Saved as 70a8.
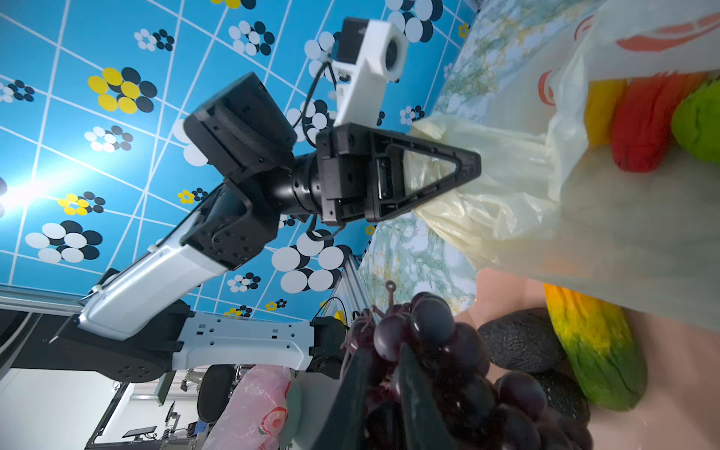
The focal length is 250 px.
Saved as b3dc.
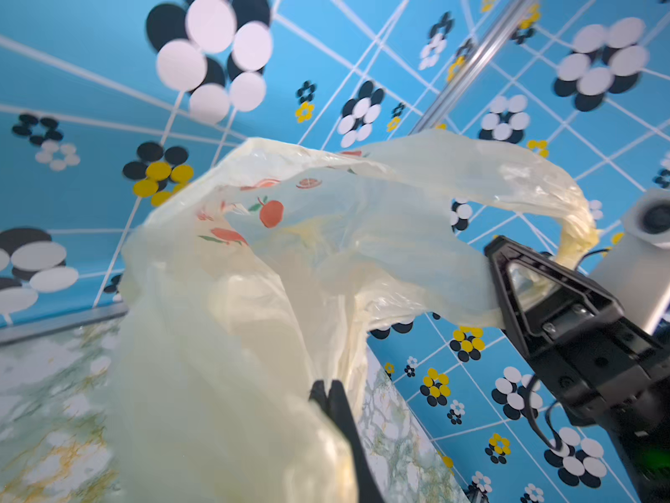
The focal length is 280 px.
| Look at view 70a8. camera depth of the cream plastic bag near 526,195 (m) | 0.163 |
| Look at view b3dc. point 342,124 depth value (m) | 0.551 |
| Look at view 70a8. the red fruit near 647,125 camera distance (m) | 0.219 |
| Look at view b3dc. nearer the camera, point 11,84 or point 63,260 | point 11,84 |
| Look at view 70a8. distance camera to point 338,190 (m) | 0.176 |
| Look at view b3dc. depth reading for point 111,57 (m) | 0.270 |
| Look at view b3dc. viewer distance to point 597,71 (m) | 0.530 |
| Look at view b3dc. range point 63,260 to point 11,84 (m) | 0.260 |
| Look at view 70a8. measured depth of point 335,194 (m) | 0.177 |
